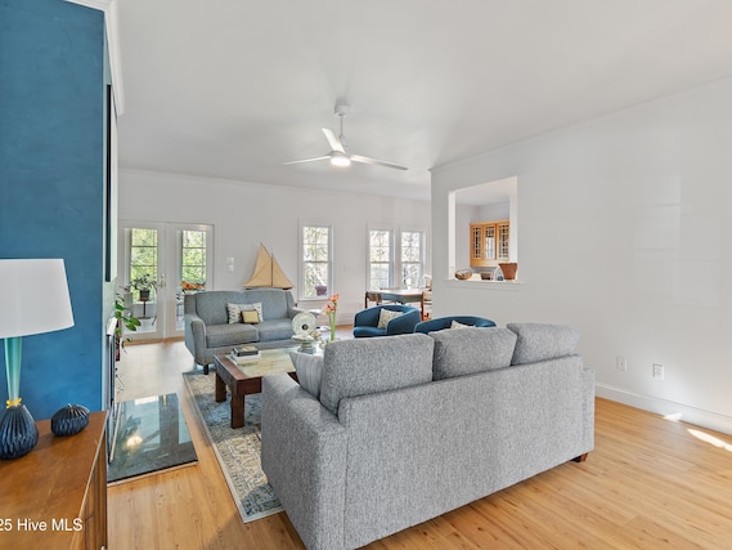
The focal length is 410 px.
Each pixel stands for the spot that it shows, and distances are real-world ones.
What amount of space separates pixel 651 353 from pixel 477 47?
2914 millimetres

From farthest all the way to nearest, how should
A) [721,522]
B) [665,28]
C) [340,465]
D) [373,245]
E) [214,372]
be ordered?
1. [373,245]
2. [214,372]
3. [665,28]
4. [721,522]
5. [340,465]

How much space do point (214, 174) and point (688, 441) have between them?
21.6 feet

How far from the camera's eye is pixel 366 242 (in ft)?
27.5

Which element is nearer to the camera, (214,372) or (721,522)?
(721,522)

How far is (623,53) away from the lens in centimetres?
270

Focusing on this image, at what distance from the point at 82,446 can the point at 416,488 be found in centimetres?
129

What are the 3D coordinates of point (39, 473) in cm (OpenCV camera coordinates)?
(-90, 55, 116)

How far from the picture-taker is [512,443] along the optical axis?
2.13 meters

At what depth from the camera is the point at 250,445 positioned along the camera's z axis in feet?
9.19

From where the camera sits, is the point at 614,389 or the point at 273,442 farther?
the point at 614,389

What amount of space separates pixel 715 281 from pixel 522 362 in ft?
6.70

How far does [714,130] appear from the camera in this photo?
10.1 ft

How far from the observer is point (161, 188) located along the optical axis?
6505mm

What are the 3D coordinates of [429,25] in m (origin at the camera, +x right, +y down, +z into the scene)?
(0.38, -1.48, 2.43)

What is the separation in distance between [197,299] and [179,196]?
7.69 feet

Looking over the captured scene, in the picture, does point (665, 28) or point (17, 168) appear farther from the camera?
point (665, 28)

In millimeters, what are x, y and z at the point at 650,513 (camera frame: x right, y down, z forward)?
(1450, 1212, 2047)

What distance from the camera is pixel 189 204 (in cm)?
672

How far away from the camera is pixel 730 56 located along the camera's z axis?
2725mm

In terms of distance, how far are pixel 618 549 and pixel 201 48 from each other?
11.9 ft

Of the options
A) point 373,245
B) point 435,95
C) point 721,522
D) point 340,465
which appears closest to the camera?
point 340,465

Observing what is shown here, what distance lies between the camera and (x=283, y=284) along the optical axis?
7312 millimetres
